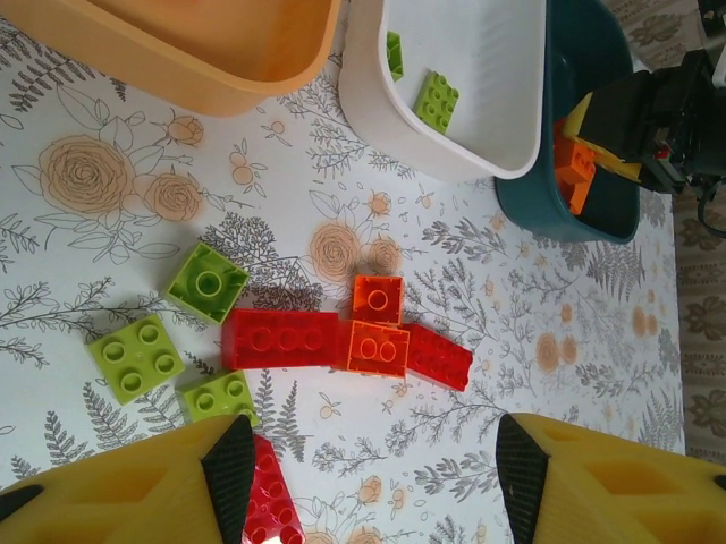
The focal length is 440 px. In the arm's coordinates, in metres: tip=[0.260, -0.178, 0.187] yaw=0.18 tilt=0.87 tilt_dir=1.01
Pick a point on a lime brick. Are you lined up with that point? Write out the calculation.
Lime brick: at (137, 357)
Spot straight below the gripper: (167, 381)
Error right in the picture ≈ -0.019 m
Error up in the picture ≈ 0.013 m
Picture right, in the arm's axes = (cos(yaw), sin(yaw)) = (cos(0.18), sin(0.18)) = (0.984, 0.179)
Picture up, in the arm's axes = (-sin(yaw), cos(yaw)) = (-0.179, 0.984)
Move = error right · picture right + error up · picture up = -0.019 · (0.984, 0.179) + 0.013 · (-0.179, 0.984) = (-0.021, 0.009) m
Goal = tip + move = (0.260, -0.178) + (-0.021, 0.009) = (0.239, -0.169) m
Distance to move = √((-0.021)² + 0.009²) = 0.023 m
Lined up (within 0.02 m)? 0.023 ≥ 0.02, so no
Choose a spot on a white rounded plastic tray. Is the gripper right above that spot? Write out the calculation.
White rounded plastic tray: at (484, 44)
Spot straight below the gripper: (167, 381)
Error right in the picture ≈ 0.253 m
Error up in the picture ≈ 0.286 m
Picture right, in the arm's axes = (cos(yaw), sin(yaw)) = (cos(0.18), sin(0.18)) = (0.984, 0.179)
Picture up, in the arm's axes = (-sin(yaw), cos(yaw)) = (-0.179, 0.984)
Move = error right · picture right + error up · picture up = 0.253 · (0.984, 0.179) + 0.286 · (-0.179, 0.984) = (0.198, 0.327) m
Goal = tip + move = (0.260, -0.178) + (0.198, 0.327) = (0.458, 0.149) m
Distance to move = √(0.198² + 0.327²) = 0.382 m
Lined up (within 0.02 m)? 0.382 ≥ 0.02, so no
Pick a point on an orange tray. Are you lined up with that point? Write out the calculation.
Orange tray: at (233, 56)
Spot straight below the gripper: (167, 381)
Error right in the picture ≈ 0.024 m
Error up in the picture ≈ 0.190 m
Picture right, in the arm's axes = (cos(yaw), sin(yaw)) = (cos(0.18), sin(0.18)) = (0.984, 0.179)
Picture up, in the arm's axes = (-sin(yaw), cos(yaw)) = (-0.179, 0.984)
Move = error right · picture right + error up · picture up = 0.024 · (0.984, 0.179) + 0.190 · (-0.179, 0.984) = (-0.010, 0.191) m
Goal = tip + move = (0.260, -0.178) + (-0.010, 0.191) = (0.250, 0.013) m
Distance to move = √((-0.010)² + 0.191²) = 0.191 m
Lined up (within 0.02 m)? 0.191 ≥ 0.02, so no
